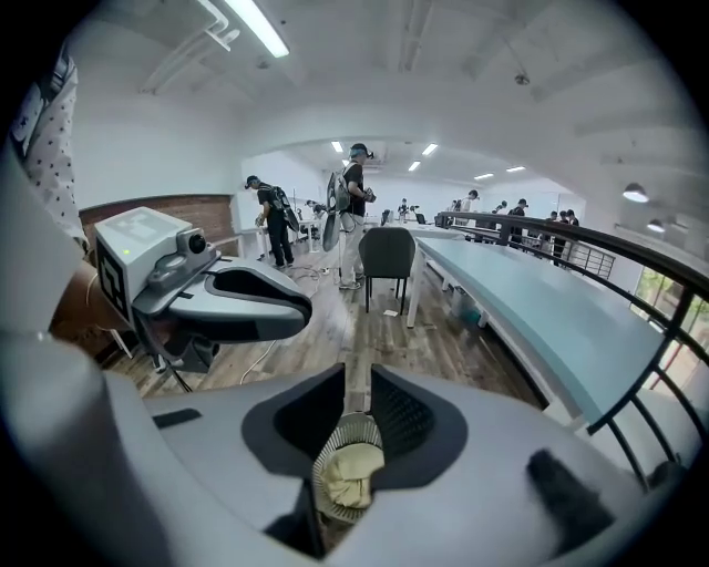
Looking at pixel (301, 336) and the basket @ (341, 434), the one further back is pixel (301, 336).
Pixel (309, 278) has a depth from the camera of 251 centimeters.
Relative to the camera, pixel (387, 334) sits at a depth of 135 centimeters.
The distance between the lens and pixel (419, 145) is 404 centimeters.
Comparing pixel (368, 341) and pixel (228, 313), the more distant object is pixel (368, 341).
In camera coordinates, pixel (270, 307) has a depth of 11 centimeters.
